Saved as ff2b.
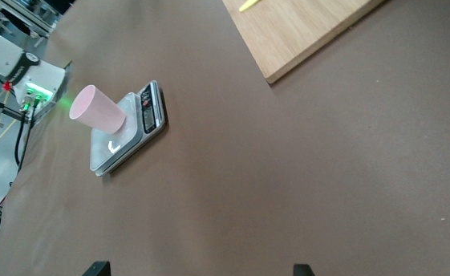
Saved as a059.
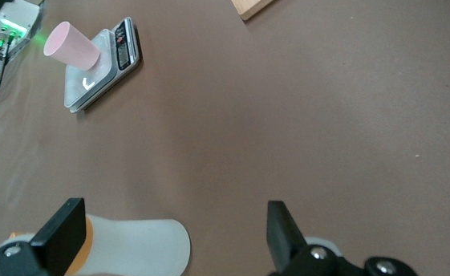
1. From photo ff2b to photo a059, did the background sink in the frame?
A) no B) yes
A)
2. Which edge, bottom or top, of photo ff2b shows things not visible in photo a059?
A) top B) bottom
A)
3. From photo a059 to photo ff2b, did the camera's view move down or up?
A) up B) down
A)
